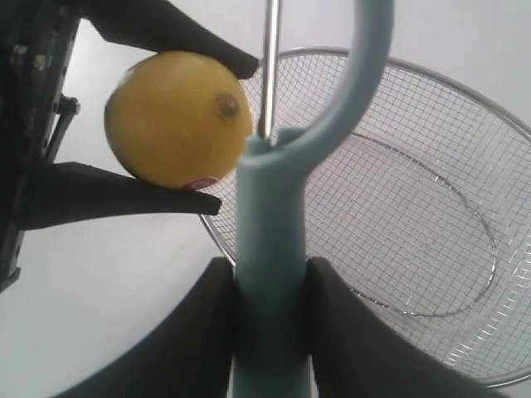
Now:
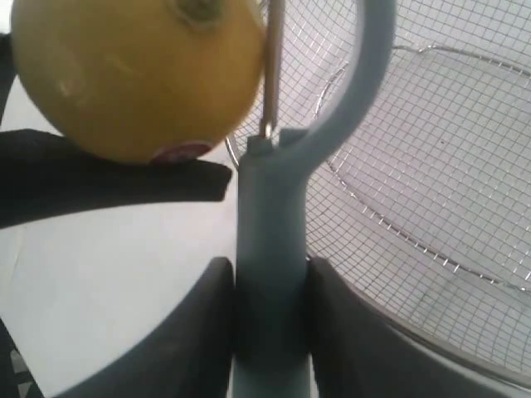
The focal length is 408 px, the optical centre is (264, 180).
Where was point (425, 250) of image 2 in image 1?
hidden
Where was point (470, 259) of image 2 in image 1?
[368, 289]
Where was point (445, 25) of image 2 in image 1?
hidden
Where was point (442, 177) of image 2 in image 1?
[350, 227]
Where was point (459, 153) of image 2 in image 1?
[362, 210]
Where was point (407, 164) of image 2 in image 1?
[326, 216]
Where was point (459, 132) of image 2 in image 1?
[363, 194]
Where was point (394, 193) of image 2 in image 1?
[316, 237]
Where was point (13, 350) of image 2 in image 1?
out of view
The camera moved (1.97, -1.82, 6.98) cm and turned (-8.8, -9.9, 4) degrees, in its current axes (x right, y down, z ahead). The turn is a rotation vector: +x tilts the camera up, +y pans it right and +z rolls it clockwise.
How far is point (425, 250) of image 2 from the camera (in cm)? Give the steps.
Same point in image 1: hidden, so can't triangulate
Estimated depth ≈ 25.9 cm
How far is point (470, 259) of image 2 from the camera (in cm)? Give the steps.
Same point in image 1: (368, 289)
Lens distortion: small
Without the rotation = (368, 289) rotated by (8.8, 9.9, -4) degrees = (449, 218)
Disparity in y = 218 - 259 = -41 px
Pixels from centre = 218 - 180 = 38 px
Depth = (focal length * move down - pixels from centre * move ahead) / disparity = (408 * (-1.82) - 38 * 6.98) / (-41) = (-742.56 - 265.24) / (-41) = -1007.8 / (-41) = 24.6 cm
